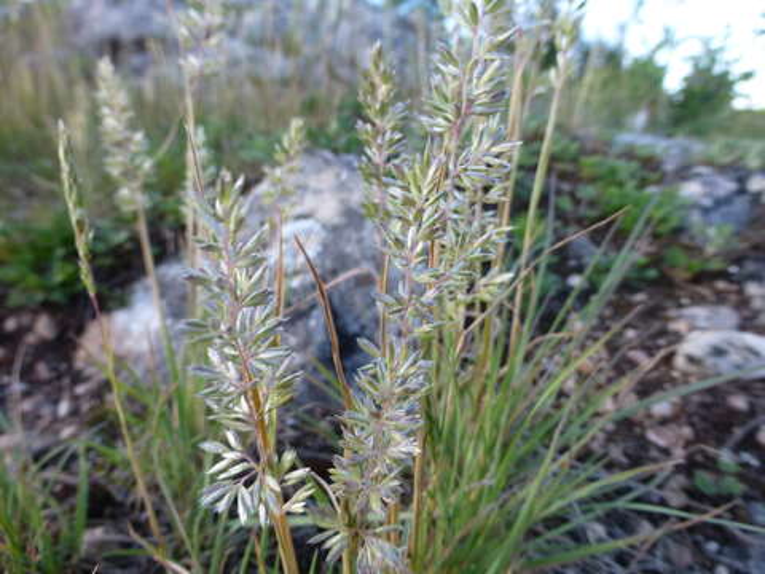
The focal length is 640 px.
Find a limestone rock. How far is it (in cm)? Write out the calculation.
Position in the image: (710, 318)
Opposite edges: (673, 314), (740, 319)
Span in pixels = sqrt((740 - 673)^2 + (319 - 314)^2) = 67 px
Actual span: about 9.6 cm
Depth = focal length * actual span / span in pixels = 640 * 9.6 / 67 = 91.7 cm
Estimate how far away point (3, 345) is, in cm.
100.0
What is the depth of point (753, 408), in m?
0.750
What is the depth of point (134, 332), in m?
0.972
